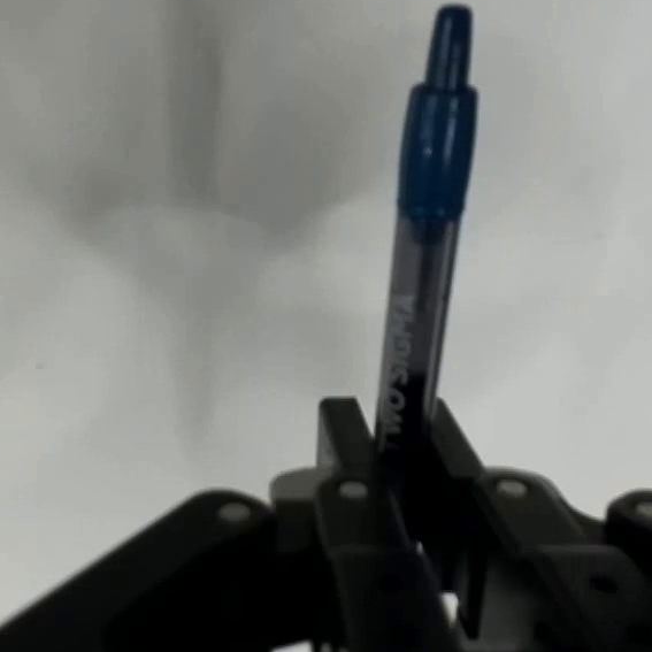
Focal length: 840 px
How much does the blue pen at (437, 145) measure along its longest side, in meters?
0.08 meters
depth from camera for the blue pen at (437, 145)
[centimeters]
13 centimeters
